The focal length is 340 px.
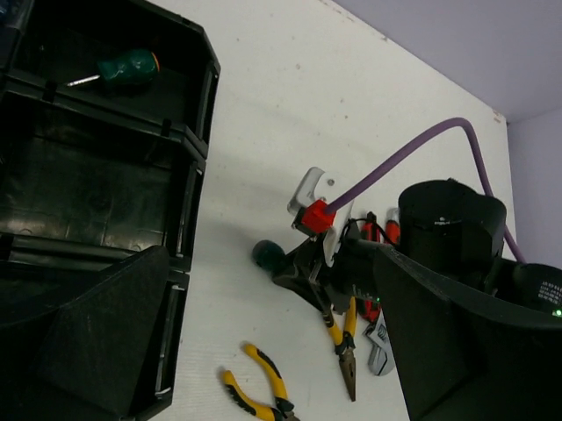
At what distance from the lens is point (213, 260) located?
384mm

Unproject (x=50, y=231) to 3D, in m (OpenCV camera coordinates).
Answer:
(-0.210, 0.015, 0.305)

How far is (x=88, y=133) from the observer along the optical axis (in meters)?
0.298

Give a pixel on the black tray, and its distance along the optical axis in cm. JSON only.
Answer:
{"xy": [191, 197], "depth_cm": 35.0}

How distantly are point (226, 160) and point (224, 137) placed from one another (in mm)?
30

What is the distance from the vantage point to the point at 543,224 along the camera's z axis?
77.3 cm

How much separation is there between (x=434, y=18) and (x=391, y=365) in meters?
0.577

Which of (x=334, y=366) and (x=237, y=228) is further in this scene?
(x=334, y=366)

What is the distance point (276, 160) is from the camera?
1.487 feet

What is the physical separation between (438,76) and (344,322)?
1.824ft

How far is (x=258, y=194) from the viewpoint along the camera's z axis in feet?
1.412

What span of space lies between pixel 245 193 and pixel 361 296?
0.188 meters

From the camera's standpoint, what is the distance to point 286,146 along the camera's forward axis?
467 millimetres

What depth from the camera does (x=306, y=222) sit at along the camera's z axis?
0.268m

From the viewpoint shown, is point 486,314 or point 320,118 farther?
point 320,118

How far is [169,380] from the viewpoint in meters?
0.305

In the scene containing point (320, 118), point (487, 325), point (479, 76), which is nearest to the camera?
point (487, 325)

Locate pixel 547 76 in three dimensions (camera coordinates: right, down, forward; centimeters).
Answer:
(55.2, -28.9, 70.8)
